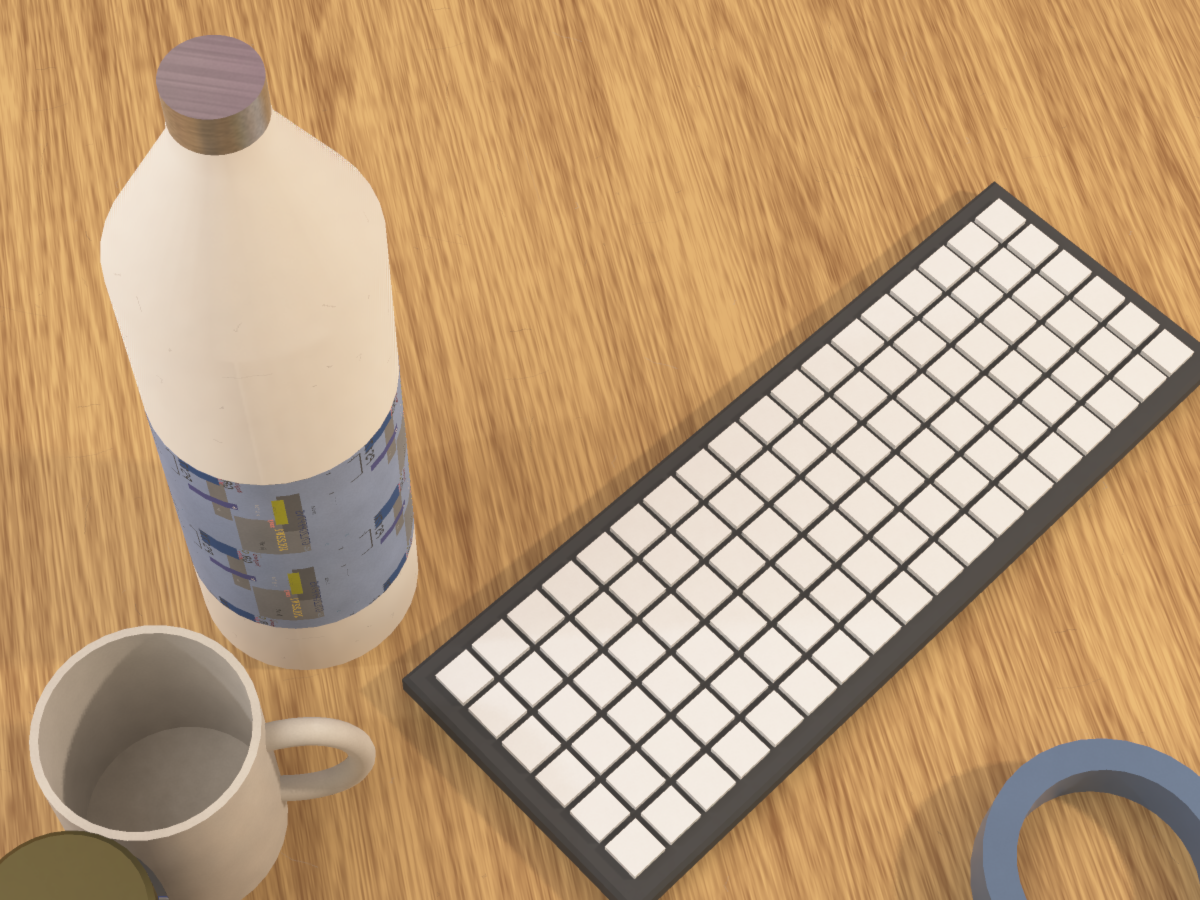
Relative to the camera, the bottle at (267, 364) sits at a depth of 615 mm.
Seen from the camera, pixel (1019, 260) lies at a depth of 903 mm.
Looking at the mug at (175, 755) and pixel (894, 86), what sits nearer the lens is the mug at (175, 755).
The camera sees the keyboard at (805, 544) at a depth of 830 mm.
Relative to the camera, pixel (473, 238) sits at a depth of 919 mm.
